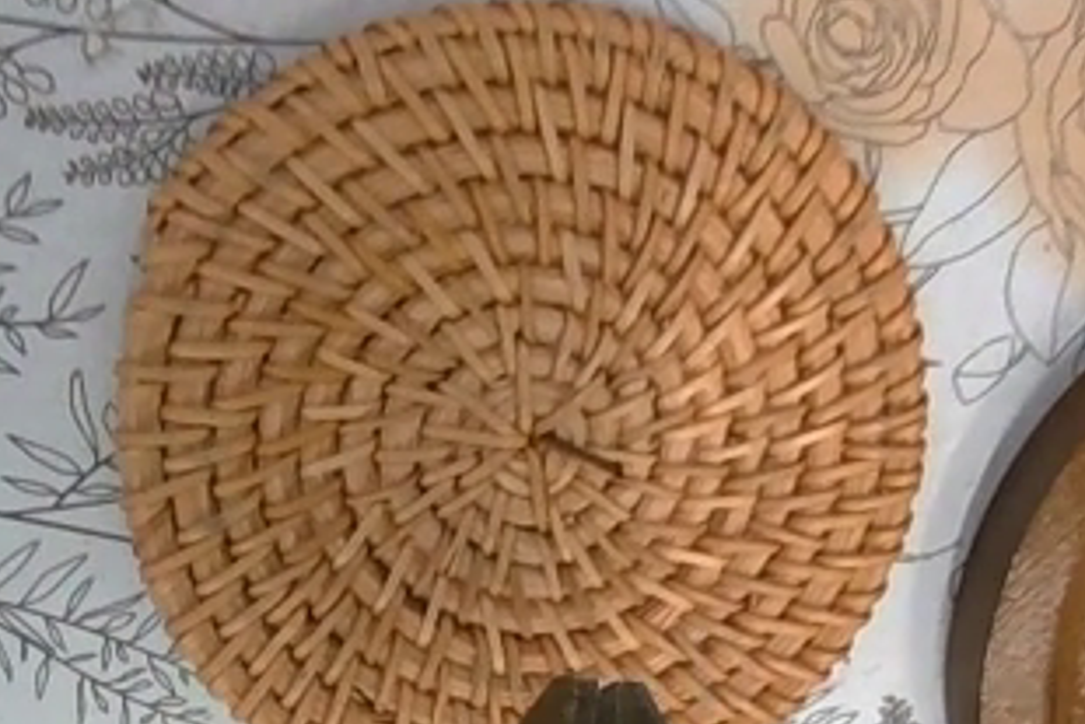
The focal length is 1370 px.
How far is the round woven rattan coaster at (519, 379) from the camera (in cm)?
16.1
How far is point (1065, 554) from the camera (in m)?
0.18
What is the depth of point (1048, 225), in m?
0.17
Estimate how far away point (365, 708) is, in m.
0.17
